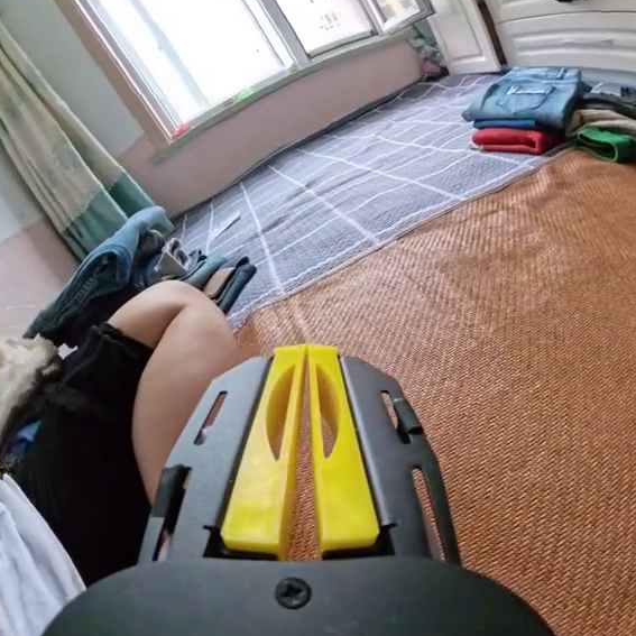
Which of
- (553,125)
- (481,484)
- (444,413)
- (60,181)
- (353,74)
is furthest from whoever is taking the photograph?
(353,74)

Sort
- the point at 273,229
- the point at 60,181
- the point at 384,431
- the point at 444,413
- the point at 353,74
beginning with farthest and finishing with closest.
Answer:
the point at 353,74
the point at 60,181
the point at 273,229
the point at 444,413
the point at 384,431

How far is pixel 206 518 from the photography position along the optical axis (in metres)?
0.056

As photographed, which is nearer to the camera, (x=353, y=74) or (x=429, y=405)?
(x=429, y=405)

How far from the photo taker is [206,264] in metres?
0.647

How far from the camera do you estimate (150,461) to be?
0.231m

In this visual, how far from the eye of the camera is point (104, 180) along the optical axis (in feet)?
4.297

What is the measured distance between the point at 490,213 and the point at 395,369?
0.326 m

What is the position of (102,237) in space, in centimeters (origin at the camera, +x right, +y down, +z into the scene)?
(-112.9, -45.1, 141.2)

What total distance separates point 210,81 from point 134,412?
2021 mm

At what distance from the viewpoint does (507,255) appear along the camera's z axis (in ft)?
1.186

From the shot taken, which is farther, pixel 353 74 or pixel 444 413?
pixel 353 74

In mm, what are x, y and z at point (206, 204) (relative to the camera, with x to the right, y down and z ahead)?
(-591, -616, 1582)

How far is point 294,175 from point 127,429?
3.690ft

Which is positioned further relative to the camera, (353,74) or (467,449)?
(353,74)

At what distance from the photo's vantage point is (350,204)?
69.8 cm

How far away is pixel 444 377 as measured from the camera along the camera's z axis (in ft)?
0.887

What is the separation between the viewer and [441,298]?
0.353 meters

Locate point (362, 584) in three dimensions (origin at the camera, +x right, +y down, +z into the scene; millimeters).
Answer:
(8, 45, 41)

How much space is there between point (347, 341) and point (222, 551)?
319 mm

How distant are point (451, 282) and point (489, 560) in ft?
0.994

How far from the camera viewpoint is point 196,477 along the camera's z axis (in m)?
0.066

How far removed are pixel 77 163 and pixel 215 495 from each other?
1787mm
